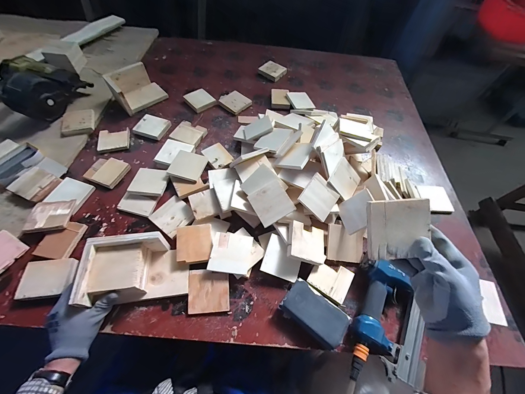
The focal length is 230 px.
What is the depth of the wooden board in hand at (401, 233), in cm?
34.6
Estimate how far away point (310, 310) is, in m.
0.484
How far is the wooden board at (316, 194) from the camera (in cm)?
58.3
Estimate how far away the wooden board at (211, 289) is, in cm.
51.5
